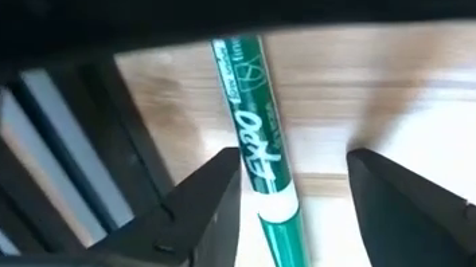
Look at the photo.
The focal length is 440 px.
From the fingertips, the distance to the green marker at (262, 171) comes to 14 millimetres.
